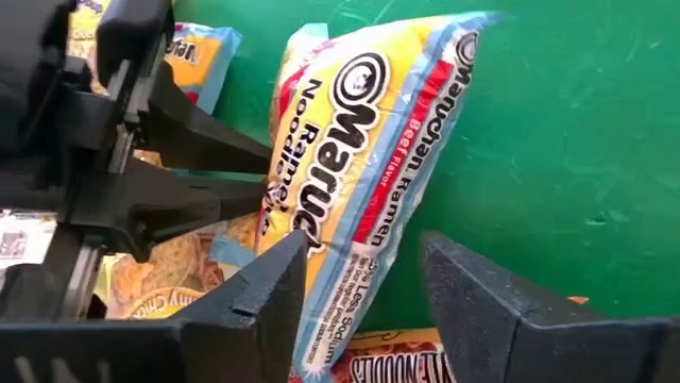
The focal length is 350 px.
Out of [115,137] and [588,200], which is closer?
[588,200]

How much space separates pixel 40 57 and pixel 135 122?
0.051 metres

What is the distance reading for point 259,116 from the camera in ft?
0.765

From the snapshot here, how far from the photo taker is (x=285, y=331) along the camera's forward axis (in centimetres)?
7.7

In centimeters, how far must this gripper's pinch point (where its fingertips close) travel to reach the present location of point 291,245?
2.9

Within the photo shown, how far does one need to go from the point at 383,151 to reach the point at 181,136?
11.7 centimetres

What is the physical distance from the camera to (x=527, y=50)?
0.464 feet

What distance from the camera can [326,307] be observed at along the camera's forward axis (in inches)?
4.72

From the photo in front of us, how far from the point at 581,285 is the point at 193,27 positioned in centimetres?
25.4

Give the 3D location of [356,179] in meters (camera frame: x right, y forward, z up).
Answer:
(0.006, 0.111, 0.004)

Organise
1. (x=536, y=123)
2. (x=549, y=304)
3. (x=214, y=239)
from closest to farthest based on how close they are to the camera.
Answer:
(x=549, y=304), (x=536, y=123), (x=214, y=239)

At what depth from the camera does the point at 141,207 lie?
146 millimetres

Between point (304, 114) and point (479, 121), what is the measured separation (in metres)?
0.078

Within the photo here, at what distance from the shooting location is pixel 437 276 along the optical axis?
9.4 centimetres

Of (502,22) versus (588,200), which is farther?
(502,22)

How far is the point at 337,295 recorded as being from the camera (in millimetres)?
119

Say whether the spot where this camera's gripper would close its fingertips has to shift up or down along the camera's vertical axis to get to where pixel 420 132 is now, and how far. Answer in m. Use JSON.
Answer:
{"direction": "up", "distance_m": 0.036}

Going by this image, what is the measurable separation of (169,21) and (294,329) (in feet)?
0.569

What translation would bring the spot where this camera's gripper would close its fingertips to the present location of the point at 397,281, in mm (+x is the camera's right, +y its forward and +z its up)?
(17, 52, -23)

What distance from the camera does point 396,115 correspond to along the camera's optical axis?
0.105 meters

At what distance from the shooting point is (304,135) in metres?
0.122

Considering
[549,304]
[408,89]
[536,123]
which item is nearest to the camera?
[549,304]

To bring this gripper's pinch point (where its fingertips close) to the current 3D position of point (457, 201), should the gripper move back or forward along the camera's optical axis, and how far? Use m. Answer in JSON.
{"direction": "forward", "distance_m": 0.041}

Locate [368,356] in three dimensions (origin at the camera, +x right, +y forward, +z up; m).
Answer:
(0.012, 0.140, -0.067)

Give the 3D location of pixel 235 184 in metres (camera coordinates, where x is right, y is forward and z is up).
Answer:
(-0.052, 0.174, 0.003)

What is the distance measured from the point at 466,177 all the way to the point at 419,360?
0.251ft

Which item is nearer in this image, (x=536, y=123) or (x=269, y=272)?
(x=269, y=272)
